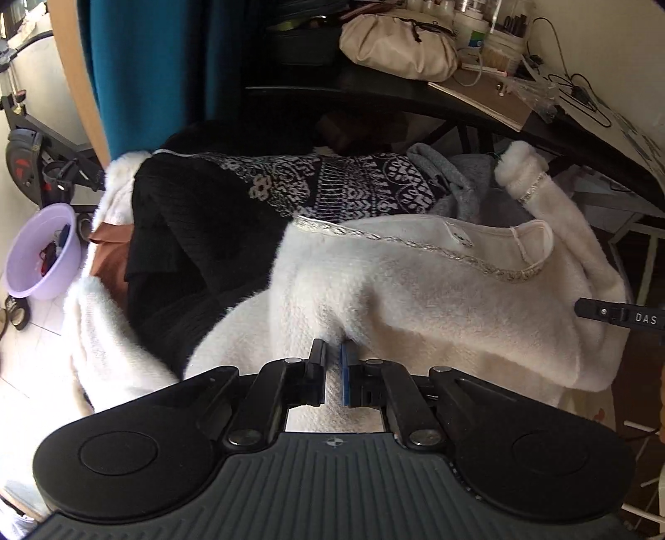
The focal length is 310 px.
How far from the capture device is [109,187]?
16.14 inches

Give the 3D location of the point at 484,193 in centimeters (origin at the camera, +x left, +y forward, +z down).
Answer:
(-17.5, 32.5, -9.5)

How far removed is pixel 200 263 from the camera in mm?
249

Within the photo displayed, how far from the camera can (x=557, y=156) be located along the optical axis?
44.2cm

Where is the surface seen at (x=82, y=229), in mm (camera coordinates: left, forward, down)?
(1064, 993, -196)

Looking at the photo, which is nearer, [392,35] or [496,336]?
[496,336]

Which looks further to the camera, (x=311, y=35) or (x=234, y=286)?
(x=311, y=35)

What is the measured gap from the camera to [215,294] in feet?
0.814

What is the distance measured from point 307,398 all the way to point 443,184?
278 mm

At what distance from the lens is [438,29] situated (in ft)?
1.242

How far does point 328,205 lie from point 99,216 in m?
0.388

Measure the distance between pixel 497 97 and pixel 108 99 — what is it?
632 millimetres

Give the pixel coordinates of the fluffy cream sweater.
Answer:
(436,299)

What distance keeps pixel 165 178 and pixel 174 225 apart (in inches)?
2.18

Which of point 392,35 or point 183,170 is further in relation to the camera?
point 392,35

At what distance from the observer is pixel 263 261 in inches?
10.14

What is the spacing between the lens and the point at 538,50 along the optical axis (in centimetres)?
64.6

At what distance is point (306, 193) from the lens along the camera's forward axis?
30.5 centimetres
